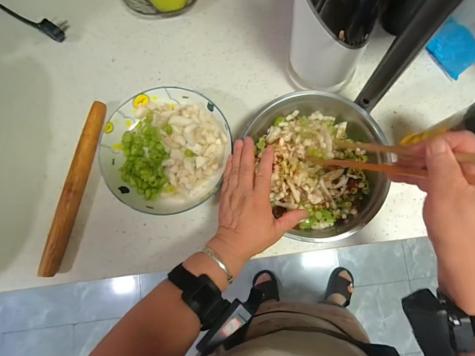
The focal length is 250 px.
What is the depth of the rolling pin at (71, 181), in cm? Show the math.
Endpoints: (101, 102), (46, 277)
Real span ≈ 29.3 cm
Span in pixels = √((101 - 46)² + (277 - 102)²) = 183 px
Distance = focal length × real span / span in pixels = 250 × 29.3 / 183 = 40.0 cm
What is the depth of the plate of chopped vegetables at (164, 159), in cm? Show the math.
Endpoints: (98, 151), (231, 151)
Real span ≈ 20.9 cm
Span in pixels = 231 - 98 = 133 px
Distance = focal length × real span / span in pixels = 250 × 20.9 / 133 = 39.3 cm
